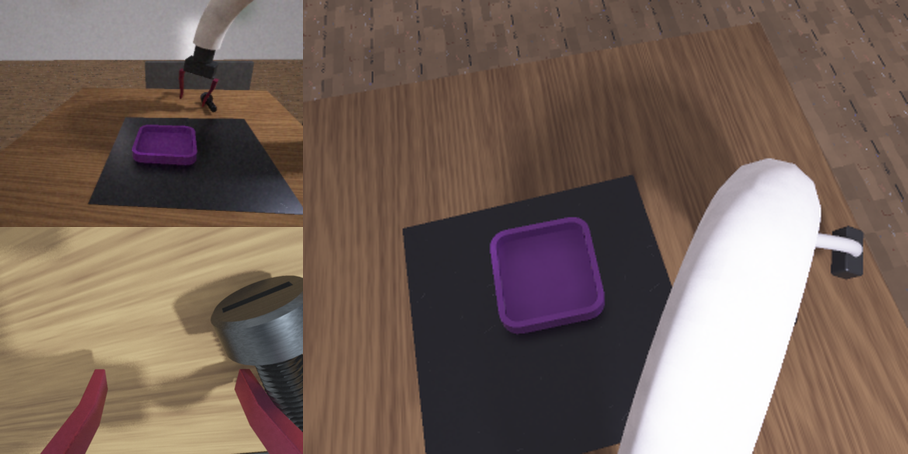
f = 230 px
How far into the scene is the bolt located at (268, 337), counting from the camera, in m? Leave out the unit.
0.076
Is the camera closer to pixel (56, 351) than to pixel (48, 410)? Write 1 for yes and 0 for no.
1
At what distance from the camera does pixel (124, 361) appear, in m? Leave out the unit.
0.142
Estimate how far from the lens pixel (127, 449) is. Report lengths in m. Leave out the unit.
0.186
